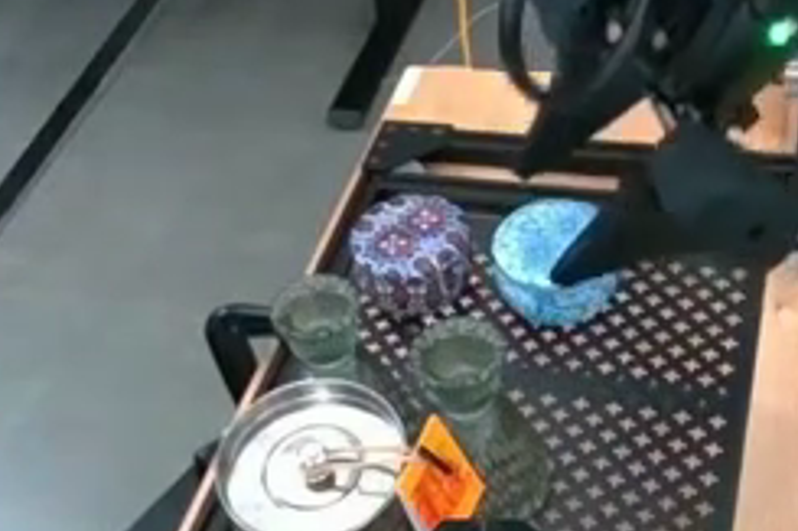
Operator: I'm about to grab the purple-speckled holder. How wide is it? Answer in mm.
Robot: 60 millimetres
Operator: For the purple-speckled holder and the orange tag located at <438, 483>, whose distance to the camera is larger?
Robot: the purple-speckled holder
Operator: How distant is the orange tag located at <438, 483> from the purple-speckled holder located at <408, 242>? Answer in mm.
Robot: 174 millimetres
